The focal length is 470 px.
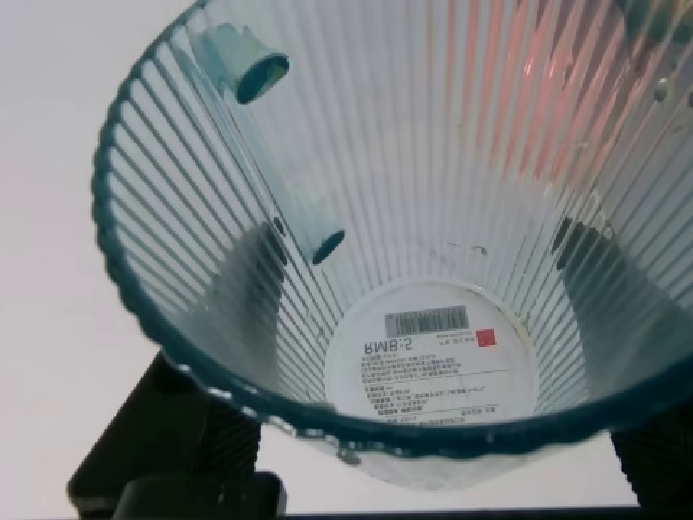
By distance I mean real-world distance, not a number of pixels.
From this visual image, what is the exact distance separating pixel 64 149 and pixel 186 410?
0.302 m

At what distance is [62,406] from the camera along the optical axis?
13.07 inches

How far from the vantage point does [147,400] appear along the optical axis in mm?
79

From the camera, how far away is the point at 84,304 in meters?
0.322

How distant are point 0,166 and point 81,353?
5.25 inches

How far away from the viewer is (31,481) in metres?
0.345

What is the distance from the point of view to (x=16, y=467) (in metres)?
0.345

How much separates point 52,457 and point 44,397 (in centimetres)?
4.4

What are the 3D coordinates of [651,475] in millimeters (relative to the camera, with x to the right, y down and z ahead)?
(53, 37, 76)

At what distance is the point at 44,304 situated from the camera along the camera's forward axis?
32.4cm

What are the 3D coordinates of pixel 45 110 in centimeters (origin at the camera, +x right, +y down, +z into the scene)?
(-19.4, -9.7, 31.6)

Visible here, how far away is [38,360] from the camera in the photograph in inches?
12.95

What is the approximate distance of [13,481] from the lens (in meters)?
0.347

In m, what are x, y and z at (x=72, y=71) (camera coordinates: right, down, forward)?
(-0.174, -0.121, 0.310)

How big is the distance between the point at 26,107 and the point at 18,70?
2.4 centimetres

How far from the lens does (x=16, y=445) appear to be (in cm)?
34.2
